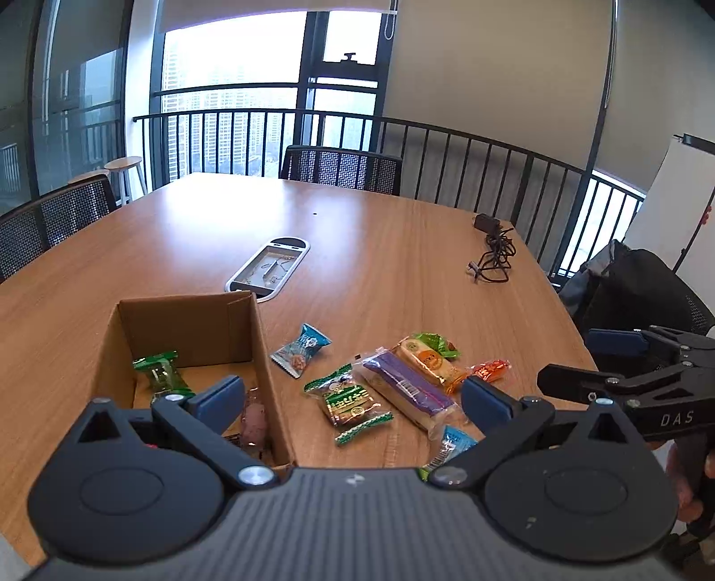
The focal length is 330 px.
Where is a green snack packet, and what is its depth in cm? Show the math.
Pixel: (435, 342)
Edge pixels: (420, 333), (458, 356)
Size in pixels = sqrt((458 - 420)^2 + (356 - 333)^2) = 44 px
True size: about 6.0 cm
Depth = focal length * true size / size in pixels = 330 * 6.0 / 44 = 45.0 cm
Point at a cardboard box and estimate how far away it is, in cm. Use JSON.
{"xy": [214, 331], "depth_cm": 34.2}
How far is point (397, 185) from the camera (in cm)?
118.8
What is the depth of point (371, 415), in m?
0.333
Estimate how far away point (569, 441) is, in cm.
6.2
